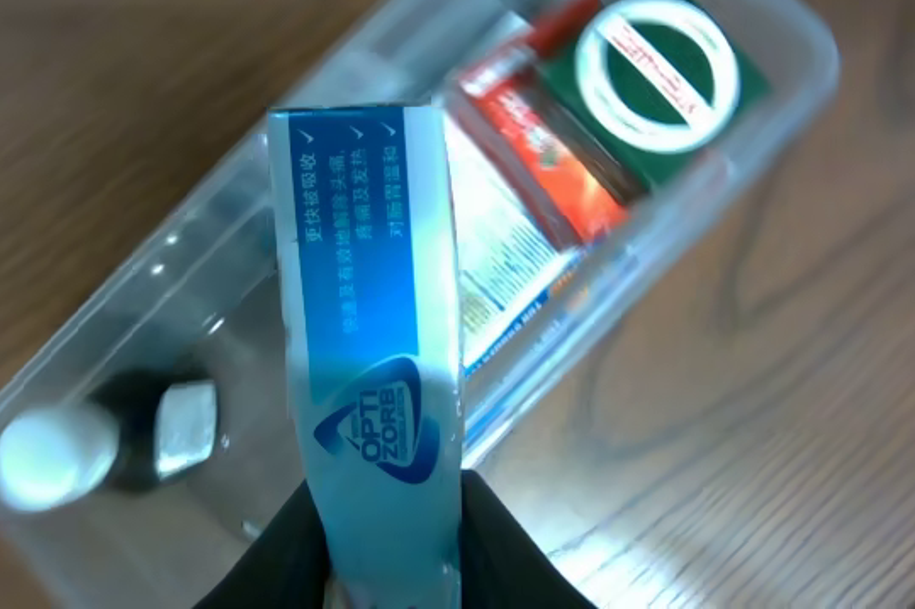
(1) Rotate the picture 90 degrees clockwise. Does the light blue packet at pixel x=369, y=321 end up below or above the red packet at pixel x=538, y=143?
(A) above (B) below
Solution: (A) above
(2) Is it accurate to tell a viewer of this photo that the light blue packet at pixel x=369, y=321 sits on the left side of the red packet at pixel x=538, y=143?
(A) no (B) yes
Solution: (B) yes
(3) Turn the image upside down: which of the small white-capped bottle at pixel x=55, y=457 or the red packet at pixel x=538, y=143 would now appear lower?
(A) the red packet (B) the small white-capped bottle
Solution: (A) the red packet
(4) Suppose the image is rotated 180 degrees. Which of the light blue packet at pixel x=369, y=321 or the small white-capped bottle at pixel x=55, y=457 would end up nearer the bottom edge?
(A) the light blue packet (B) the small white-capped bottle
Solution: (A) the light blue packet
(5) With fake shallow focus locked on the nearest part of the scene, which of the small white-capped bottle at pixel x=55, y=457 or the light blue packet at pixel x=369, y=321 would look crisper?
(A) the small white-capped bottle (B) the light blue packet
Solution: (B) the light blue packet
